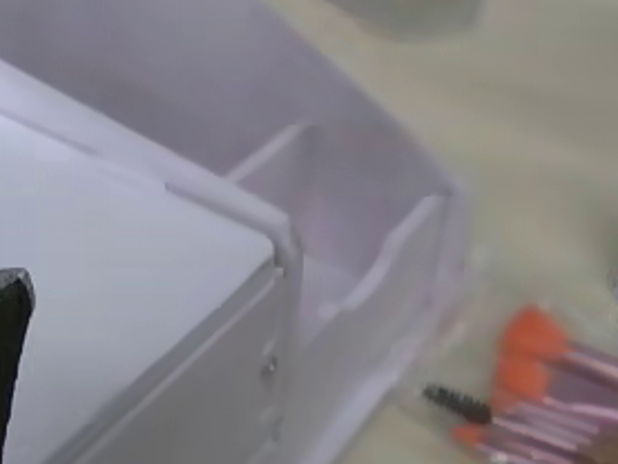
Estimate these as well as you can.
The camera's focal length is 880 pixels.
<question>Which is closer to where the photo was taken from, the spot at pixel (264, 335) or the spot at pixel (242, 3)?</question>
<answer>The closer one is the spot at pixel (264, 335).</answer>
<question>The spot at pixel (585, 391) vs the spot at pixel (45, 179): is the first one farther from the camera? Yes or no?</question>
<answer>Yes.</answer>
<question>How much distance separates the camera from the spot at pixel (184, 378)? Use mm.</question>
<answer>The spot at pixel (184, 378) sits about 169mm away.</answer>
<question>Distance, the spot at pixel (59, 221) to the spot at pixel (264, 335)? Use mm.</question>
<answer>Looks like 52mm.</answer>
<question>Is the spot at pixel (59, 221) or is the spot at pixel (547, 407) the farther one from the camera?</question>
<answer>I'd go with the spot at pixel (547, 407).</answer>
